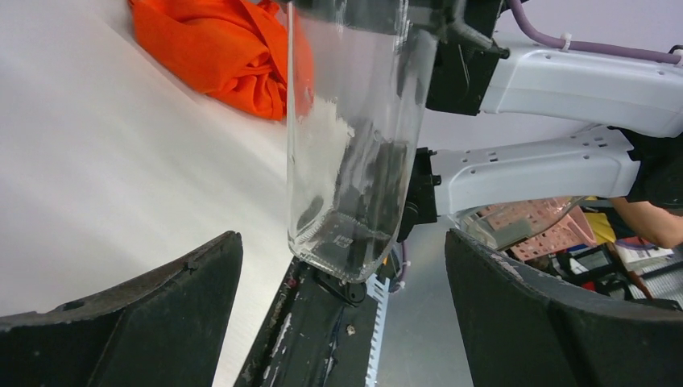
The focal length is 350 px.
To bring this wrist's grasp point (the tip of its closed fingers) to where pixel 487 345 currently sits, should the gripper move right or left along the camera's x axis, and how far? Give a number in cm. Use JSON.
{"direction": "right", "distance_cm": 4.5}

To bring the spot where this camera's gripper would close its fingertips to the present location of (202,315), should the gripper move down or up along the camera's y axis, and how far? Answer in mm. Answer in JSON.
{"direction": "down", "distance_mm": 19}

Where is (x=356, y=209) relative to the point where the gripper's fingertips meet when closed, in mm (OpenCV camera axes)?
(6, -12, 15)

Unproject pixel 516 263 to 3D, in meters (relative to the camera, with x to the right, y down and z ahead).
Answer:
(0.051, 0.020, 0.103)

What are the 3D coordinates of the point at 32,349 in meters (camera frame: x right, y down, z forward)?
(-0.046, 0.022, 0.050)

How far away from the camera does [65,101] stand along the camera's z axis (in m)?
0.304

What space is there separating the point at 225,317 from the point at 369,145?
0.091m

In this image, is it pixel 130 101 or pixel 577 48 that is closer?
pixel 577 48

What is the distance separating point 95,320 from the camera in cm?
6.3

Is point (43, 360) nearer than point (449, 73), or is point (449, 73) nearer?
point (43, 360)

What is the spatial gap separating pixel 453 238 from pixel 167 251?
0.843 ft

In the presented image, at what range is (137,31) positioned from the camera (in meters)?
0.387

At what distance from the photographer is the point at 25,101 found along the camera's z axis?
0.281 meters

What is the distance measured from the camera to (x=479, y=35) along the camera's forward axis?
6.03 inches

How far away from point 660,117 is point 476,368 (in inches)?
12.61

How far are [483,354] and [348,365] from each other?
290 millimetres

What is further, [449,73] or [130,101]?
[130,101]

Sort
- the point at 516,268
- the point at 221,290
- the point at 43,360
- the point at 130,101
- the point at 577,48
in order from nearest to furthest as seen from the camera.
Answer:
the point at 43,360
the point at 516,268
the point at 221,290
the point at 577,48
the point at 130,101

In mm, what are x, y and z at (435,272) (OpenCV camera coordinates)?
(150, 132, 588)

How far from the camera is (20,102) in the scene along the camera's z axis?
10.97 inches

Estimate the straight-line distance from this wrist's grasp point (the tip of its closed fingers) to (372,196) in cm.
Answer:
3.1

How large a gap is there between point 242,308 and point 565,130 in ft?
2.087

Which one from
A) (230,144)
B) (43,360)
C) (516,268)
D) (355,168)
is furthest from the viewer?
(230,144)

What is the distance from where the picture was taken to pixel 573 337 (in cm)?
6.5

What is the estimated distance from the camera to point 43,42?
319 mm

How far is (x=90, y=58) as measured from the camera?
0.343m

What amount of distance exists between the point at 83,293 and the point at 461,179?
34.2cm
